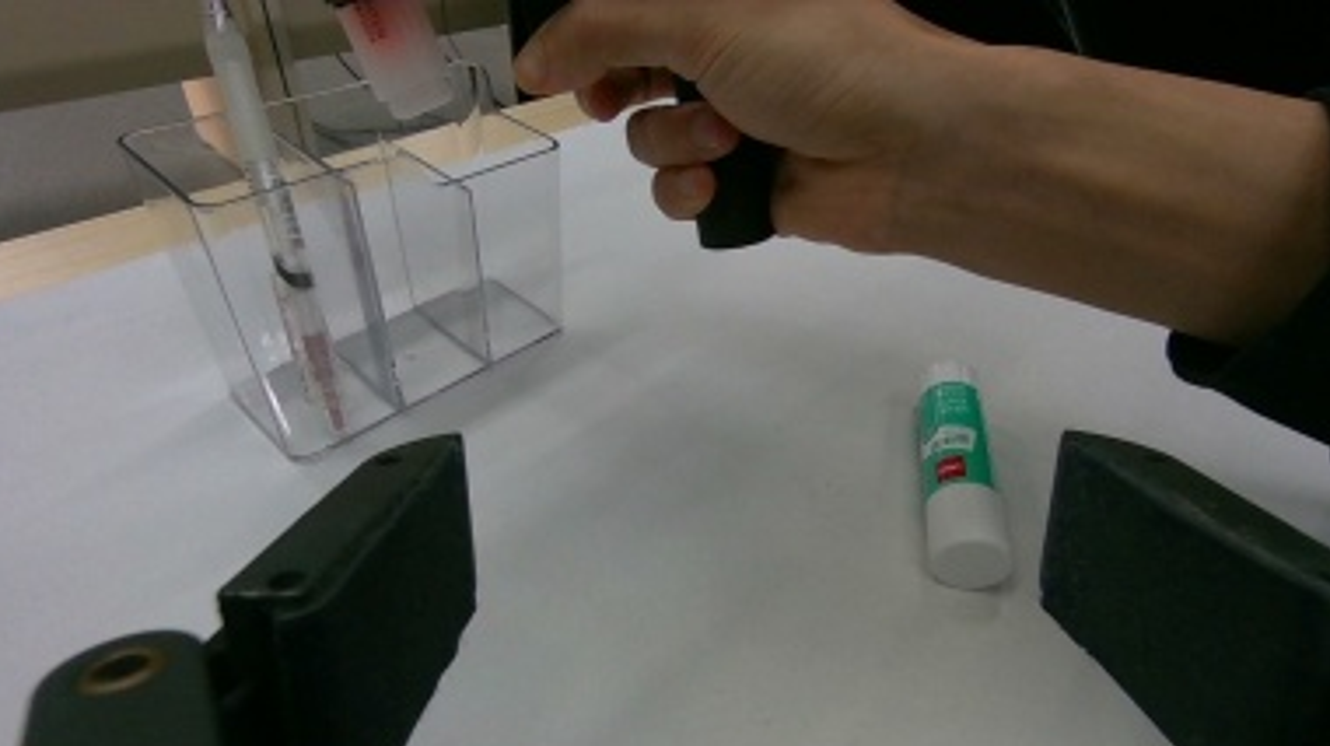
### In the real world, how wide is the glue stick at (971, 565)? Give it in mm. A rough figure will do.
23 millimetres

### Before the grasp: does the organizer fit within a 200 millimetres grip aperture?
yes

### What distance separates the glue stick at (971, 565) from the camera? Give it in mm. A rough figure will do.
246 millimetres

